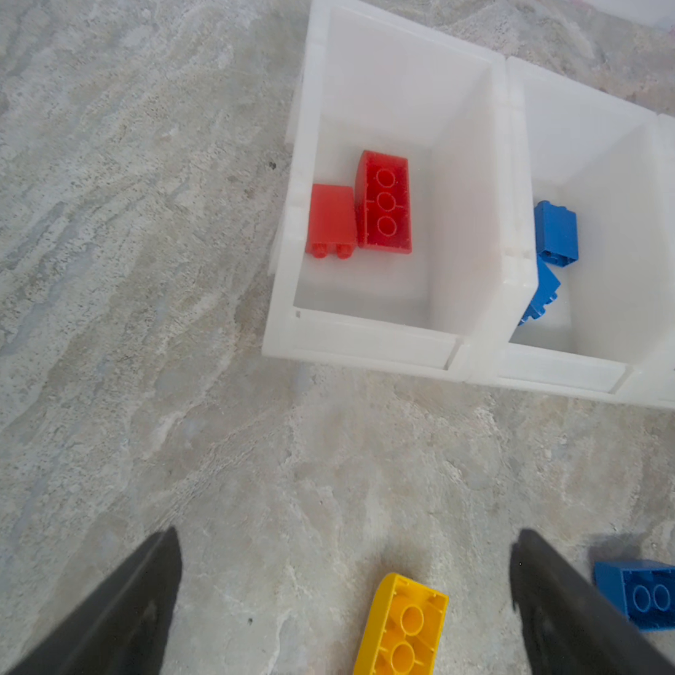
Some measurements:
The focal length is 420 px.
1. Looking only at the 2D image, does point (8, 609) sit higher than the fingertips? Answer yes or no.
No.
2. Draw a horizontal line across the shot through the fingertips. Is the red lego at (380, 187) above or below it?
The red lego at (380, 187) appears above the fingertips in the shot.
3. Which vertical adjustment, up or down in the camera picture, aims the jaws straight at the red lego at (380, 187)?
The answer is up.
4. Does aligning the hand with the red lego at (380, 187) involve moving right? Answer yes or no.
Yes
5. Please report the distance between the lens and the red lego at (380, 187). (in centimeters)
About 27.0 cm.
